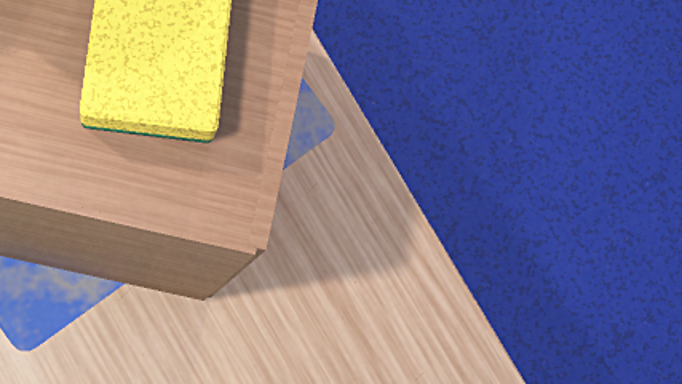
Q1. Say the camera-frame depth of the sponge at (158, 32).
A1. 52.2 centimeters

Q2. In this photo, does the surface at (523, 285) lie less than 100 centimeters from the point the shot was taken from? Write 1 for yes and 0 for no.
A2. 0

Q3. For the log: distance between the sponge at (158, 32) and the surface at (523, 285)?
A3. 115.2 centimeters

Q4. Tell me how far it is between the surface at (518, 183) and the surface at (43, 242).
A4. 106.0 centimeters

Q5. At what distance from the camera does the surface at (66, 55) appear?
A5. 53.9 centimeters

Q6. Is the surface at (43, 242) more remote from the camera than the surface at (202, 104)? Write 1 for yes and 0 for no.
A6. 1

